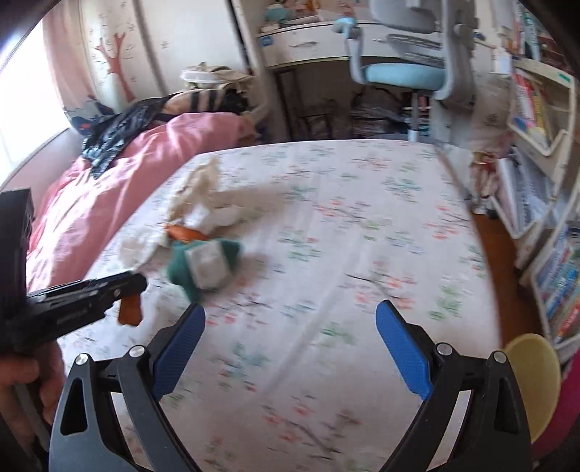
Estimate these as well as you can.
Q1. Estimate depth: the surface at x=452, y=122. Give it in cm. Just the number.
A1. 67.3

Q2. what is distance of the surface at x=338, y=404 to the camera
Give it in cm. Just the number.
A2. 10.8

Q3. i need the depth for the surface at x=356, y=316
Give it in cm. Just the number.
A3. 14.8

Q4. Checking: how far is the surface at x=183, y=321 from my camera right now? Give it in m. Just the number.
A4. 0.089

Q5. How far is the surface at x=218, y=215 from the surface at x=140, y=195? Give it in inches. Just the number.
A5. 10.6

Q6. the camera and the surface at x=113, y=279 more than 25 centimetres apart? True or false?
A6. False

